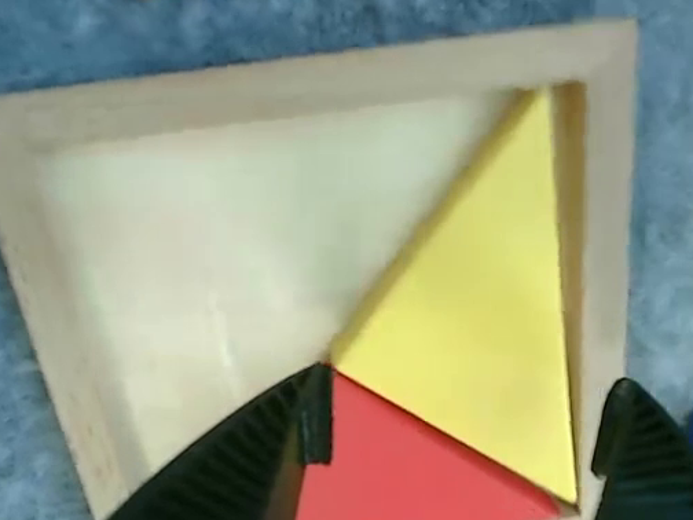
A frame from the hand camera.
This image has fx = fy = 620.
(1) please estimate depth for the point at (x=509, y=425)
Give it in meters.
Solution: 0.135 m.
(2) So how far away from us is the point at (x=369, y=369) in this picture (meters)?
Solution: 0.128 m.
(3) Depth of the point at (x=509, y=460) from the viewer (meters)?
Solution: 0.138 m.
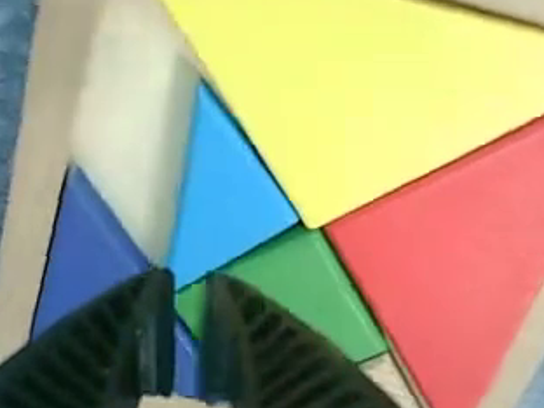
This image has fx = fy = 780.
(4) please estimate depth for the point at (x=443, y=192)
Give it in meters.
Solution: 0.156 m.
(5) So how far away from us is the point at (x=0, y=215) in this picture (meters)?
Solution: 0.167 m.
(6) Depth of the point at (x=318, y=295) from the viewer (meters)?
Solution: 0.167 m.
